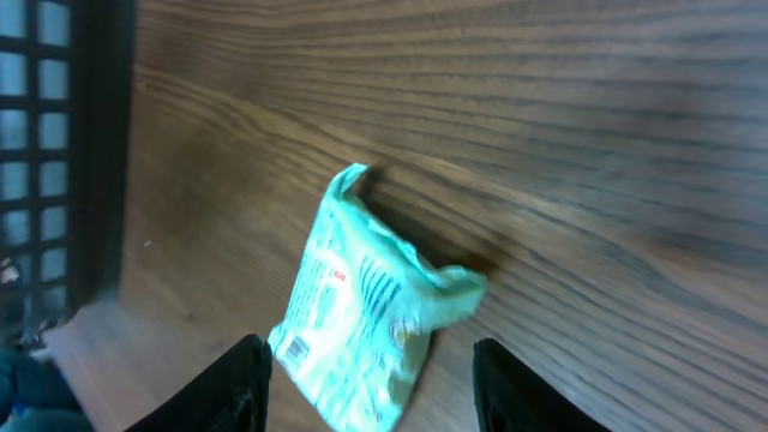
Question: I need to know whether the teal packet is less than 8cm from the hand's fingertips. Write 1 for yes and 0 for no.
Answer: 1

